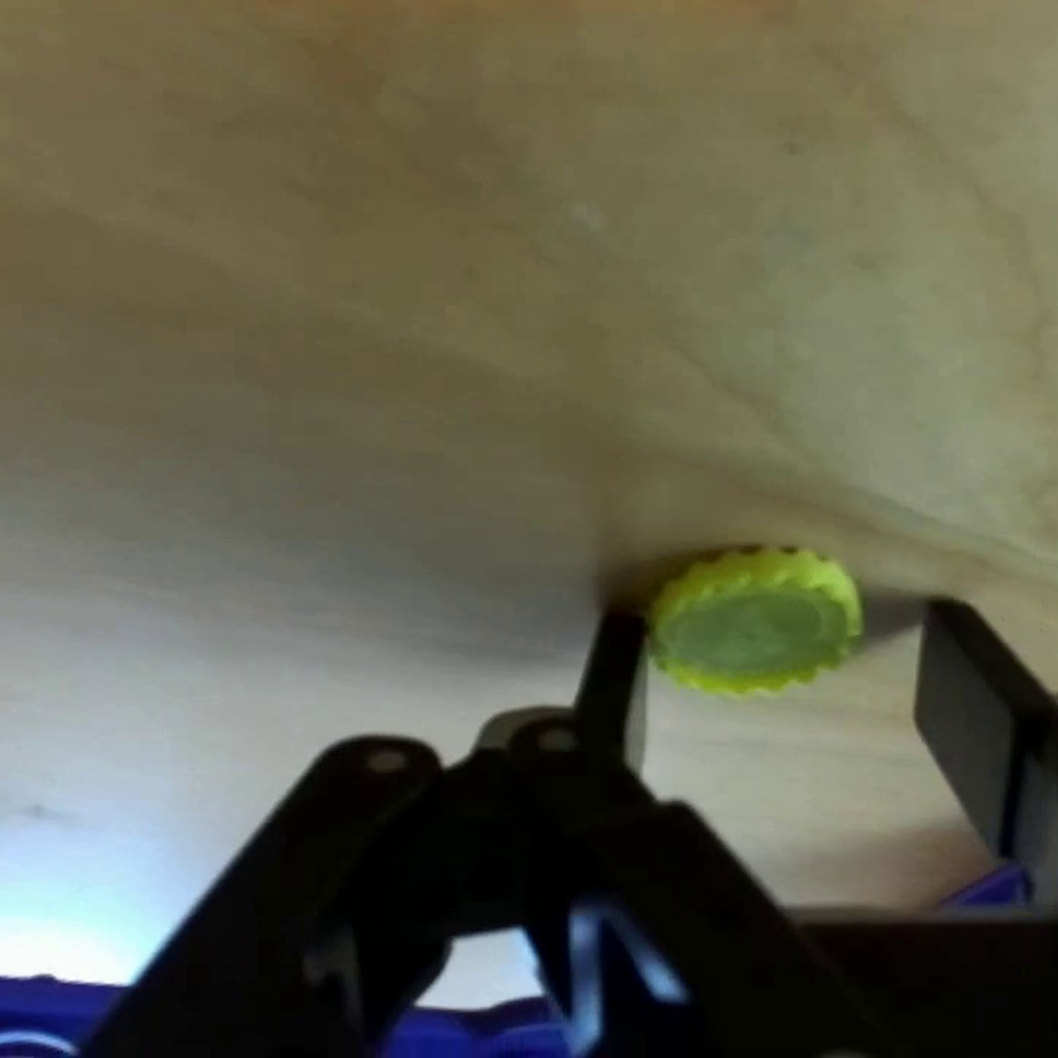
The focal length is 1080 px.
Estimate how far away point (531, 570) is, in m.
0.155
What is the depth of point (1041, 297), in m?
0.121
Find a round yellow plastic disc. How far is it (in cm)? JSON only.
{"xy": [758, 612], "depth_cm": 15.4}
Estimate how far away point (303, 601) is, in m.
0.158
